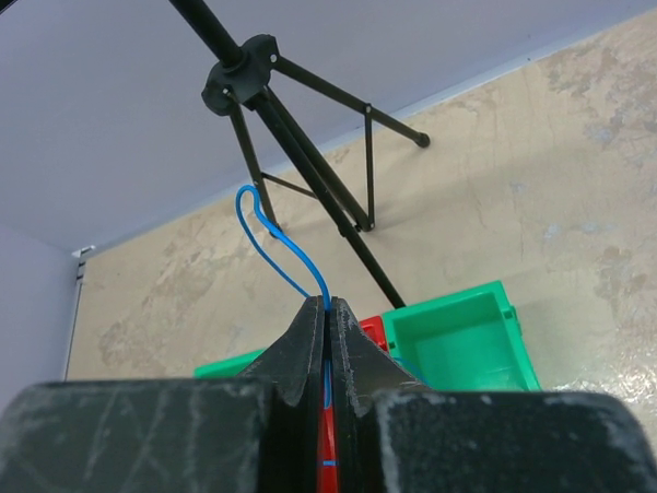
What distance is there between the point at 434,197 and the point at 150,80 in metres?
0.41

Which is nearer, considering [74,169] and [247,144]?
[247,144]

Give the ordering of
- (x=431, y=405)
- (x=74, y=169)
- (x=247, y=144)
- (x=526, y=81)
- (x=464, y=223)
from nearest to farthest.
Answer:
(x=431, y=405) → (x=247, y=144) → (x=464, y=223) → (x=526, y=81) → (x=74, y=169)

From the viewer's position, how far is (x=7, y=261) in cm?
76.7

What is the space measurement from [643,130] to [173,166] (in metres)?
0.66

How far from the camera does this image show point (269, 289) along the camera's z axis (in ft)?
2.01

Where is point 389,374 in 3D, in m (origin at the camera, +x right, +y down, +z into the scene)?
(0.012, 0.025, 0.082)

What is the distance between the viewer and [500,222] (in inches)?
19.82

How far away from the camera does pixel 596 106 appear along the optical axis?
0.51 metres

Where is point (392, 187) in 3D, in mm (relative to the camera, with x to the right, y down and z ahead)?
(88, -81, 591)

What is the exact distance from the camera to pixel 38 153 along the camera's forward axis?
0.66 meters

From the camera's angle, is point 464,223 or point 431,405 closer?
point 431,405

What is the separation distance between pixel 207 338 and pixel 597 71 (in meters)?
0.63

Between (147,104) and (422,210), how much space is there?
414 mm

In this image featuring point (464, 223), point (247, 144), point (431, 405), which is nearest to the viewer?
point (431, 405)

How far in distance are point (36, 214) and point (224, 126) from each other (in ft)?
1.34

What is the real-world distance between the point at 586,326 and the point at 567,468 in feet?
1.52

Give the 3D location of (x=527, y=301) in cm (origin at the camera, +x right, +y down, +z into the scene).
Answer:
(21.2, 5.8, 45.3)

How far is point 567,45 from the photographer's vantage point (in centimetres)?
56.3

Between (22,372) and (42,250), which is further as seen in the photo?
(42,250)

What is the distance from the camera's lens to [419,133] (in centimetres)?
57.1

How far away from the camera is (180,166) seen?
0.72m

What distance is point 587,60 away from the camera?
541mm
